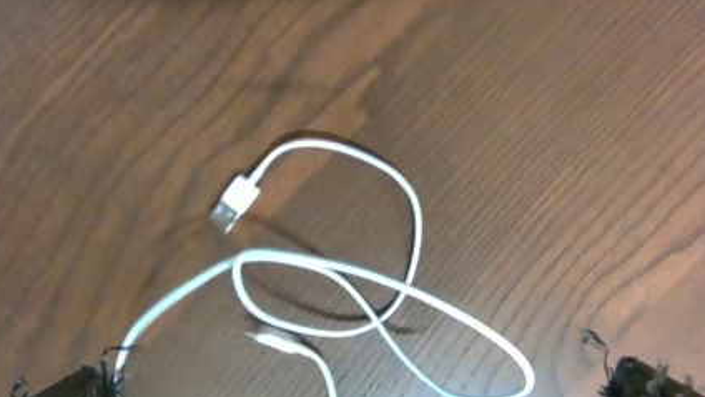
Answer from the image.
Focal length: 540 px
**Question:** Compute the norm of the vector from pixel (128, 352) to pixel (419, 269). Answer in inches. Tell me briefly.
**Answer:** approx 6.1 in

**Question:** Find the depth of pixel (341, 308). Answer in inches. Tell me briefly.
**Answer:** Somewhere near 11.0 in.

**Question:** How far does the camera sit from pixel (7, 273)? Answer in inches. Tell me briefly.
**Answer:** Roughly 10.4 in from the viewpoint.

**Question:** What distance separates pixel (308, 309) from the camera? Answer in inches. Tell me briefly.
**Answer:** Its depth is about 10.9 in.

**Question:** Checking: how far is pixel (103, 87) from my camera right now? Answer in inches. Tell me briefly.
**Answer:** I'd estimate 10.6 in.

